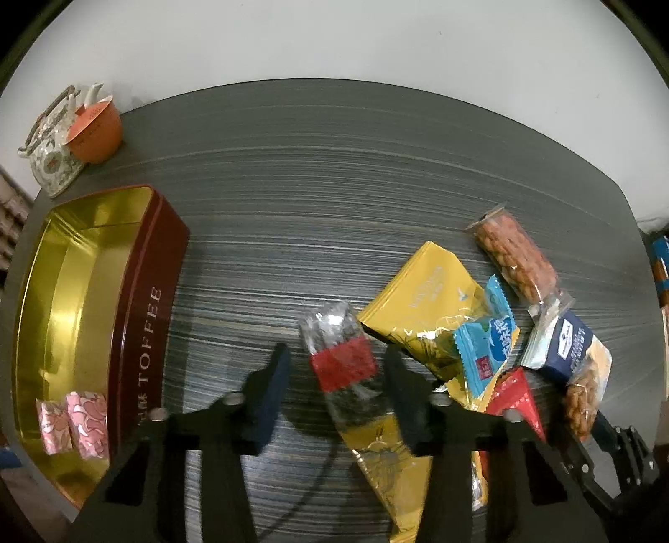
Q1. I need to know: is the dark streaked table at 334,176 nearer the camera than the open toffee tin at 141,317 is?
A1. No.

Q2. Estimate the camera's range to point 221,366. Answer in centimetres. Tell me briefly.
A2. 13.8 cm from the camera.

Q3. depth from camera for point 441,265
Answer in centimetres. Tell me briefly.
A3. Maybe 14.7 cm.

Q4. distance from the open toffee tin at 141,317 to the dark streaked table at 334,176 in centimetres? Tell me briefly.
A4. ~16.8 cm

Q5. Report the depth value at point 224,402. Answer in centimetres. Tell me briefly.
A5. Approximately 7.5 cm.

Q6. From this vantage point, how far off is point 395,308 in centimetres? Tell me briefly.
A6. It's 13.9 cm away.

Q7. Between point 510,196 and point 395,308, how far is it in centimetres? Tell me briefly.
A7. roughly 17.4 cm

